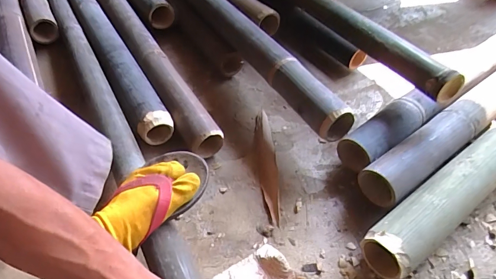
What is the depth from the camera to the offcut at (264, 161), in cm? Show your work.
Opposite edges: (257, 114), (276, 226)
Actual span across the view ~ 21.5 cm
Span in pixels = sqrt((276 - 257)**2 + (226 - 114)**2) = 114 px
Focal length ~ 350 px
Depth = focal length * actual span / span in pixels = 350 * 21.5 / 114 = 66.0 cm
